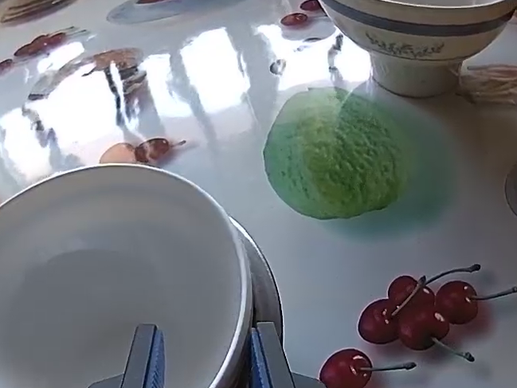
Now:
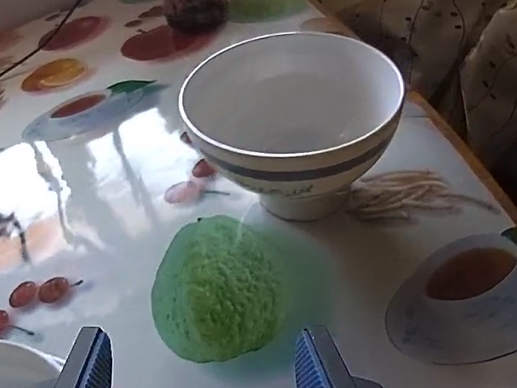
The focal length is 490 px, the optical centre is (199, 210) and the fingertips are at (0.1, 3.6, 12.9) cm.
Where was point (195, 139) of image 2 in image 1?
out of view
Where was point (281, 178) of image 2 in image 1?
[415, 31]
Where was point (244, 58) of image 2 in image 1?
out of view
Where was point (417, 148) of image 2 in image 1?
[516, 49]
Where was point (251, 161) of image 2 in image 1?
[388, 10]
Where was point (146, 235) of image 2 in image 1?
[251, 105]
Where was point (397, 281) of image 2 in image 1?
[511, 159]
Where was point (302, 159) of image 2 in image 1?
[438, 13]
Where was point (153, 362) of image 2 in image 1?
[270, 217]
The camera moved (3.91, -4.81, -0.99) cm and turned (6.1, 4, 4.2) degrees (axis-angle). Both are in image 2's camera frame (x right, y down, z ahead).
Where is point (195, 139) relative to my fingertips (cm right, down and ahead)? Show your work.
Same point in image 1: out of view, so can't triangulate
Depth by eye ≈ 22.3 cm
Right of the camera = (x − centre x) × depth / focal length = (195 − 199) × 22.3 / 490 = -0.2 cm
Down from the camera = (y − centre y) × depth / focal length = (139 − 210) × 22.3 / 490 = -3.2 cm
From the fingertips = (right, down, depth) − fingertips = (-0.2, -3.2, 22.3) − (0.1, 3.6, 12.9) = (-0.3, -6.8, 9.4) cm
Would the fingertips close on that exact spot? no
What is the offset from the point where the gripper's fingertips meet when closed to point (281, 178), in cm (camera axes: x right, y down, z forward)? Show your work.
Same point in image 1: (415, 31)
Lens distortion: too large to triangulate
Depth by eye ≈ 20.8 cm
Right of the camera = (x − centre x) × depth / focal length = (281 − 199) × 20.8 / 490 = 3.5 cm
Down from the camera = (y − centre y) × depth / focal length = (178 − 210) × 20.8 / 490 = -1.4 cm
From the fingertips = (right, down, depth) − fingertips = (3.5, -1.4, 20.8) − (0.1, 3.6, 12.9) = (3.4, -5.0, 7.9) cm
Would the fingertips close on that exact spot? no
